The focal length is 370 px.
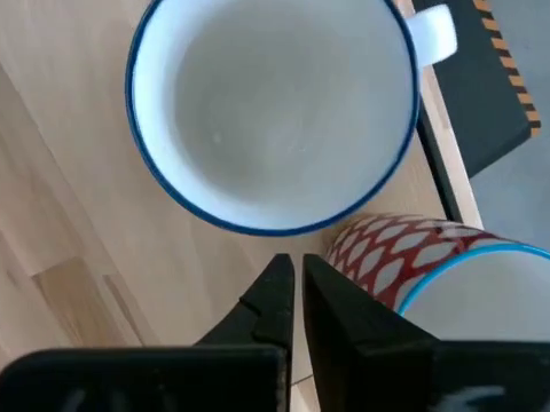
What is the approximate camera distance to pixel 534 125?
1.156 metres

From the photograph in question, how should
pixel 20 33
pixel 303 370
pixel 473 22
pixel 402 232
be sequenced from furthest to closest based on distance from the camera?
pixel 473 22
pixel 303 370
pixel 20 33
pixel 402 232

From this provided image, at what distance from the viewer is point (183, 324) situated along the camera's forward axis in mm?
225

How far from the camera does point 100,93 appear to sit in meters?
0.197

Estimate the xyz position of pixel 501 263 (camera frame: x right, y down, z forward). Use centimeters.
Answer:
(7.8, 2.0, 12.9)

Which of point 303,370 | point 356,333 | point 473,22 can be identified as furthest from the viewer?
point 473,22

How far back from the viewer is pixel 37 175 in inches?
9.47

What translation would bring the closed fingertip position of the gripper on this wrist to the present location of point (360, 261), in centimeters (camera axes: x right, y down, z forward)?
(3.0, 0.6, 5.9)

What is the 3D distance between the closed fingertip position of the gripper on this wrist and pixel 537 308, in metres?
0.090

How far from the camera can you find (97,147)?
20.1 cm

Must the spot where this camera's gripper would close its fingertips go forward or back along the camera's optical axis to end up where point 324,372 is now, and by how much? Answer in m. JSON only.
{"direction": "back", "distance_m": 0.031}

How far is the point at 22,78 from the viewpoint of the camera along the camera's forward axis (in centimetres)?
19.0

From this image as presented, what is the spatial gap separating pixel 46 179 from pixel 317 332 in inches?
9.10

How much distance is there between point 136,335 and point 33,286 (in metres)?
0.079

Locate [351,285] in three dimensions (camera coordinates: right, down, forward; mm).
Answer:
(17, 18, 84)

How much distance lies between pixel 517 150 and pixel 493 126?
4.81 inches

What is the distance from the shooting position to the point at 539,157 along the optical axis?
1.176m

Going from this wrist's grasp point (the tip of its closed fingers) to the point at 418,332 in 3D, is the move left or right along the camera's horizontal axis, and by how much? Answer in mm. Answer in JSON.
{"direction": "right", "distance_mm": 17}

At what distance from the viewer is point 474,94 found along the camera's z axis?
109.5cm

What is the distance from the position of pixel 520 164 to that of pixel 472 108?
0.830ft

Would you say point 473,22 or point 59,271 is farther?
point 473,22

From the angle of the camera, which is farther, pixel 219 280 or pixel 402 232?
pixel 219 280

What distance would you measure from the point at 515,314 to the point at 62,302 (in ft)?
0.879

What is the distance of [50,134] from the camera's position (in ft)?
0.646

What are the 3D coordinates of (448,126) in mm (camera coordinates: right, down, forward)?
(124, -57, 268)

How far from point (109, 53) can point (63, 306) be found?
0.578 feet
